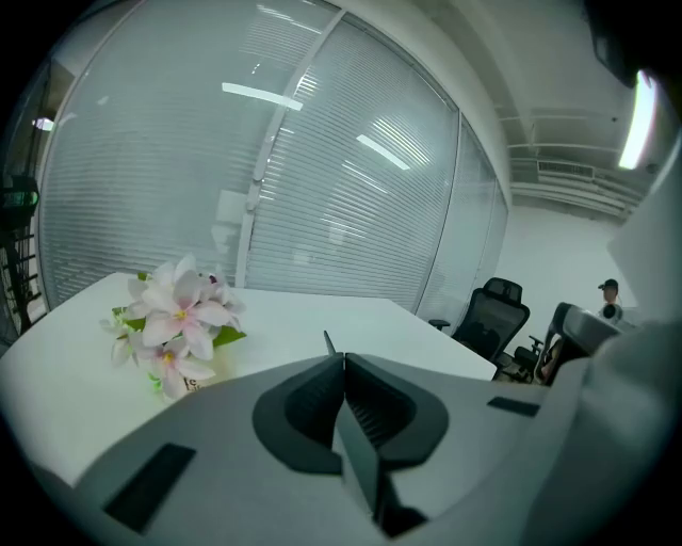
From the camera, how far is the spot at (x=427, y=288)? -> approx. 106.7 cm
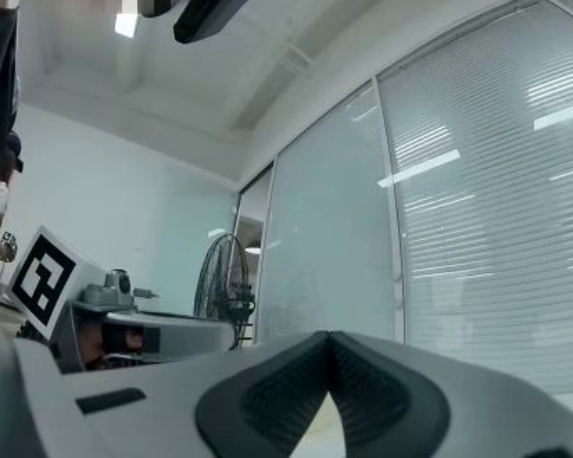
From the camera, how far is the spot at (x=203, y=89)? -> approx. 244.6 cm
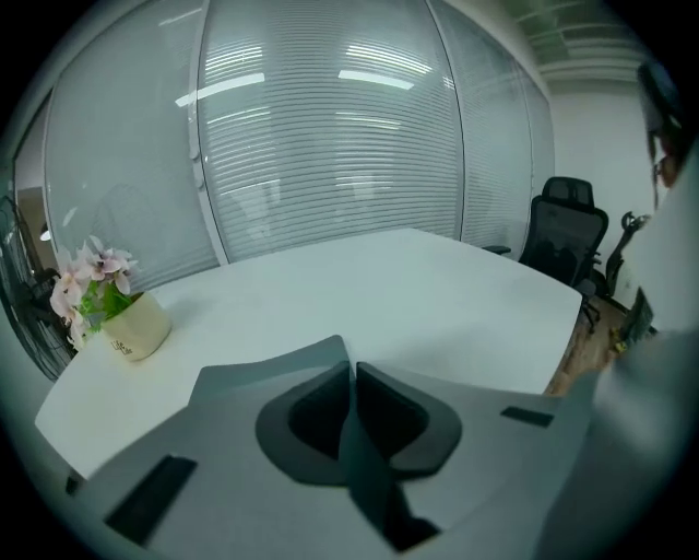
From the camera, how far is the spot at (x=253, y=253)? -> approx. 52.1 cm
